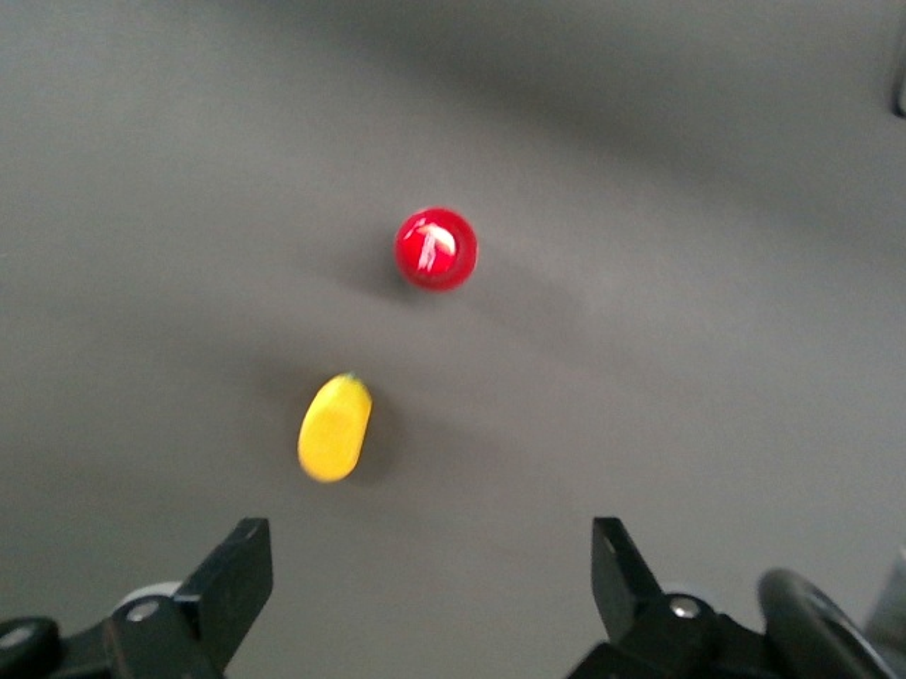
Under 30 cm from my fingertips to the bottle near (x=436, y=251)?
yes
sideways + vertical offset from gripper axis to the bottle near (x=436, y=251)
0.4 cm to the left, 8.4 cm up
